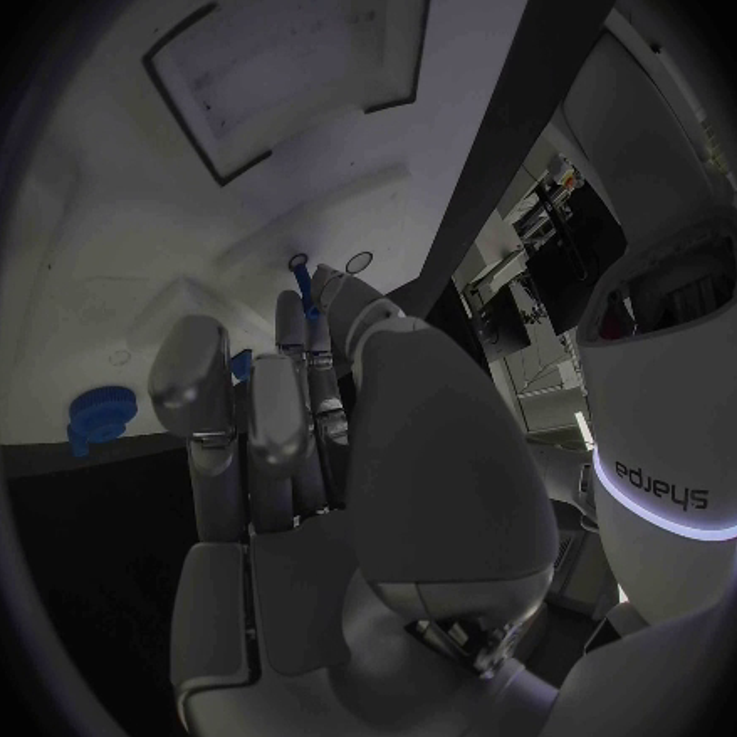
> Tell me the distance from the camera to the spot at pixel (457,177). Report lengths in mm.
135
> Report the depth value at the spot at pixel (531,245). Report lengths in mm.
2164
> Estimate how far the spot at pixel (531,245) lies from the spot at pixel (464,138) in the physical scene. Report lengths in mm.
2996
> Need the closer of the spot at pixel (428,200) and the spot at pixel (464,138) to the camera.
spot at pixel (464,138)
> Which is at less depth: the spot at pixel (491,242) or the spot at pixel (385,239)?
spot at pixel (385,239)
> If you stretched a string from the spot at pixel (491,242) straight to the spot at pixel (385,239), how long would it be? Report lengths in mm.
1370
> In three-dimensional space, how far apart are the spot at pixel (444,150) and the spot at pixel (457,177)? Report lengths in mm.
35
